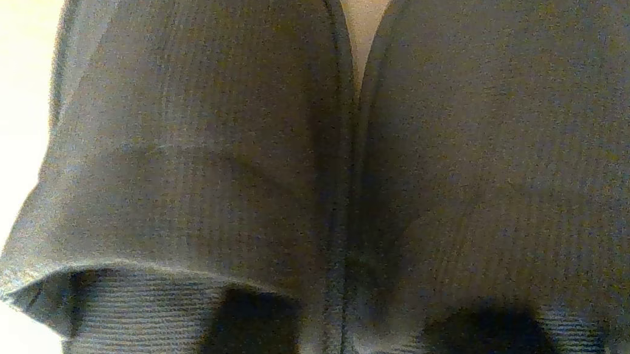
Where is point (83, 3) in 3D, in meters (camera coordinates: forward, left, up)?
(0.141, 0.082, 0.062)

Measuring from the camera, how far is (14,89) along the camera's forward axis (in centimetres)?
16.3

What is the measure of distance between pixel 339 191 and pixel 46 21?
0.14 m

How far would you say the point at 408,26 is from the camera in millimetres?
132

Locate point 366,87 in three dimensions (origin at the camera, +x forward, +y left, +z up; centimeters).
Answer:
(14.1, -1.8, 3.2)

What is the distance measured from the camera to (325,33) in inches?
5.51

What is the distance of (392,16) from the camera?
0.455 feet

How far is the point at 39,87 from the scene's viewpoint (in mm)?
162

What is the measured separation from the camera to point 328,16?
0.14 m

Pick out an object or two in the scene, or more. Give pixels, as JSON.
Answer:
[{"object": "slippers", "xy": [205, 147]}]

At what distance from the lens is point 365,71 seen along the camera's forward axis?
14.3 centimetres

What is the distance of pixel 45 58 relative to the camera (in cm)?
16.1
